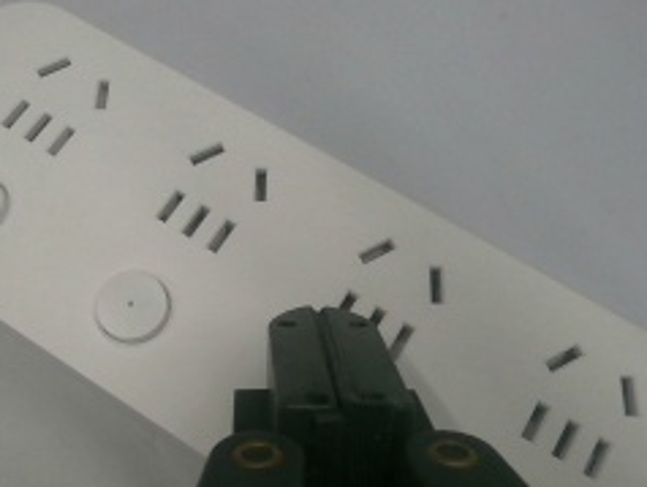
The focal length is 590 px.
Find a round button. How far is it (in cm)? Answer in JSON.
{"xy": [134, 306], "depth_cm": 11.7}
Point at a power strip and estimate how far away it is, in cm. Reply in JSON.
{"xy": [131, 219], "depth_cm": 12.4}
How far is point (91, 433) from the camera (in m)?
0.143
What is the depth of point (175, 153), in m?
0.128
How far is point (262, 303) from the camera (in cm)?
11.9
